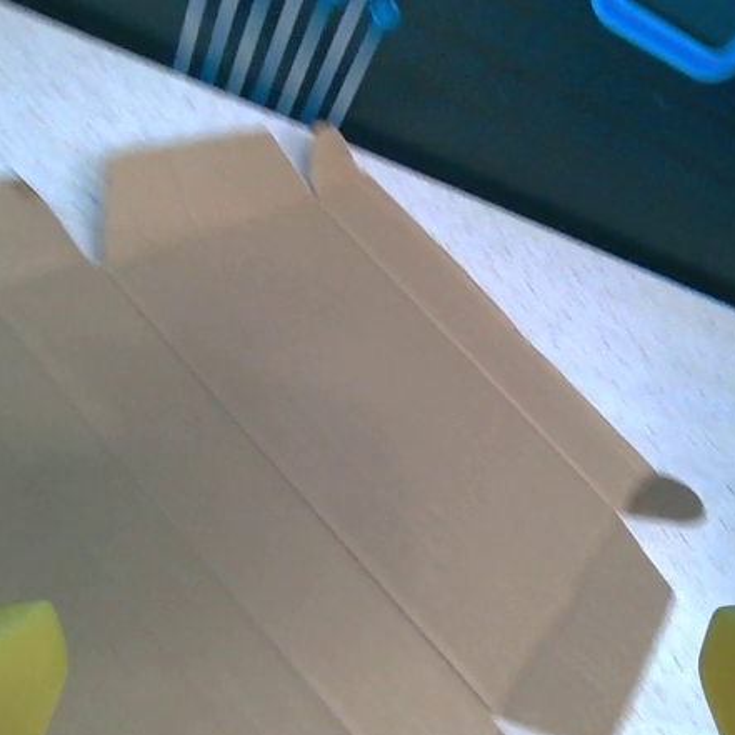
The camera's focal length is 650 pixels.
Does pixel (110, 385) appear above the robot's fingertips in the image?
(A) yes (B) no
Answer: A
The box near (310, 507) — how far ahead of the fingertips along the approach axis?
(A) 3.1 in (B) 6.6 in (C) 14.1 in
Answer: B
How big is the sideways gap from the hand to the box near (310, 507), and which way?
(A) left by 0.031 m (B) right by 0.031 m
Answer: A
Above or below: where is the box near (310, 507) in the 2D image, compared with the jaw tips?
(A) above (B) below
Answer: A
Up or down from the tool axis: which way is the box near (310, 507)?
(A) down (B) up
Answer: A
